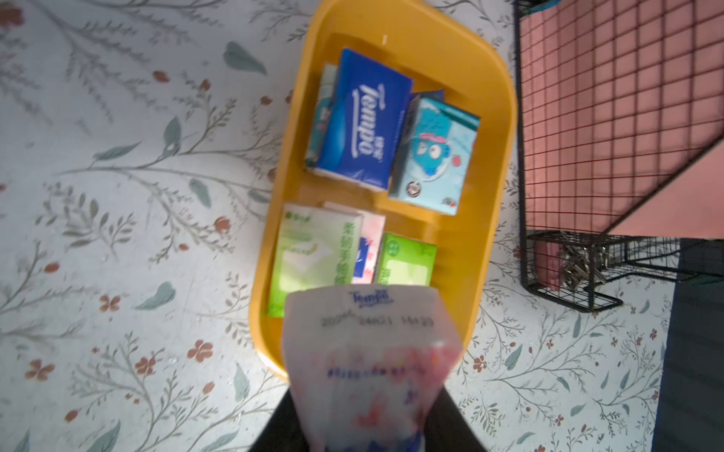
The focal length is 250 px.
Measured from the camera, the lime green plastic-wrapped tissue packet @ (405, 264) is 21 centimetres away.
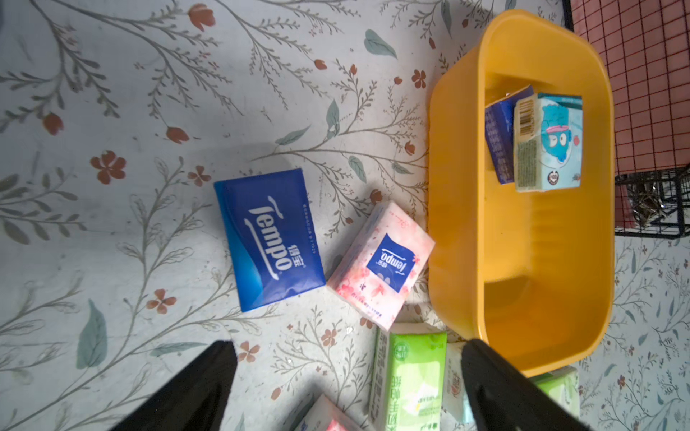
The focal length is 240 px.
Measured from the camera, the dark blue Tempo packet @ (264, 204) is 14 centimetres away.
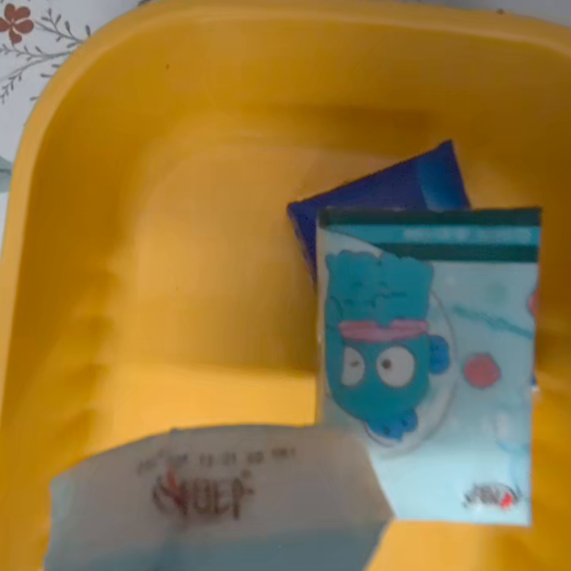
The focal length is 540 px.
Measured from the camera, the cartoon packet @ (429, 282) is 13 centimetres away.
